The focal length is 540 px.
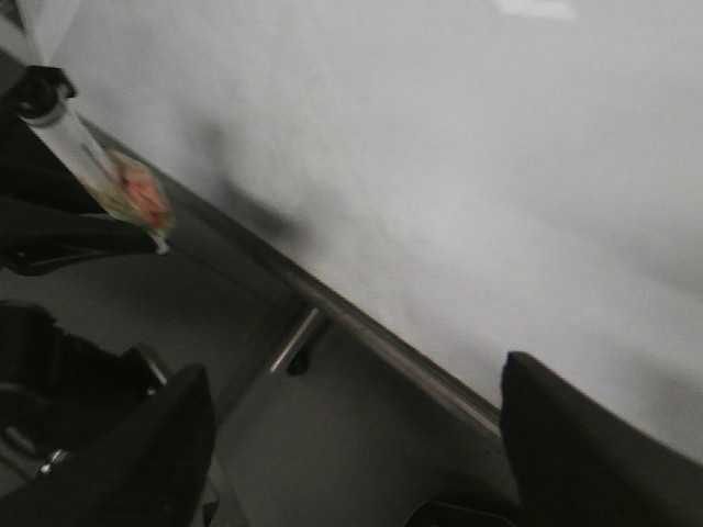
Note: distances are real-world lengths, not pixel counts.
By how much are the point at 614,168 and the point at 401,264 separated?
0.122 meters

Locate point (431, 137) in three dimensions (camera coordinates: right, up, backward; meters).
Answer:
(0.031, 0.048, -0.225)

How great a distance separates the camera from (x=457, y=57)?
0.659 ft

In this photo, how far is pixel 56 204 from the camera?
0.917 feet

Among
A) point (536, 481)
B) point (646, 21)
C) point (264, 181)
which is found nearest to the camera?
point (536, 481)

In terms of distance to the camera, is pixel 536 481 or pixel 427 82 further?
pixel 427 82

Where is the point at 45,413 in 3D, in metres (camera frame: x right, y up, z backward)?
(-0.252, -0.131, -0.441)

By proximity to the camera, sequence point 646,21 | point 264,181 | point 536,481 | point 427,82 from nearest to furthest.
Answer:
point 536,481
point 646,21
point 427,82
point 264,181

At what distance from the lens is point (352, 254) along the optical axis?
30.6 cm

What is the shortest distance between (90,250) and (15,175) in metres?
0.050

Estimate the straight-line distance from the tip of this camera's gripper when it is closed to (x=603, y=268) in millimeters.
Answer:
108

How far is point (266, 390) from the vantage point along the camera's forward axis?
4.833 feet

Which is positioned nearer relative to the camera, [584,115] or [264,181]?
[584,115]

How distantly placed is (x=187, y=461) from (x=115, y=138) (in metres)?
0.554

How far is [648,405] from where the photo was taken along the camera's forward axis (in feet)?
0.607

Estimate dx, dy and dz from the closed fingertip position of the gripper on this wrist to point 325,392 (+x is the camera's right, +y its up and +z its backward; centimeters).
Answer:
(-7.8, -32.6, -125.3)

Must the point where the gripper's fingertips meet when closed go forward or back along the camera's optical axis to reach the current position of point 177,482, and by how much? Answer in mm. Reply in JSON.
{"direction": "back", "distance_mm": 21}

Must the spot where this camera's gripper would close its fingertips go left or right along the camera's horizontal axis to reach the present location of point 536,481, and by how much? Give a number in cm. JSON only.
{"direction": "right", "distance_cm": 3.3}

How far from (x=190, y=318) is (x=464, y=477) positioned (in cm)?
69.1

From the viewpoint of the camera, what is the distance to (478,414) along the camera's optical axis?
255 millimetres

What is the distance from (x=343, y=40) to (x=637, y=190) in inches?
5.82

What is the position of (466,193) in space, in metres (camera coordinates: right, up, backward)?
(0.045, 0.024, -0.220)

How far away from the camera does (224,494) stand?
0.585 meters

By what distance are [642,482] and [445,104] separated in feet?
0.556

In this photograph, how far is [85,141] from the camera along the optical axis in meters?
0.239

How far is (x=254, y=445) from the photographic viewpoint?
4.617 ft

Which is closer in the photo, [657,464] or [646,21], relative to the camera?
[657,464]
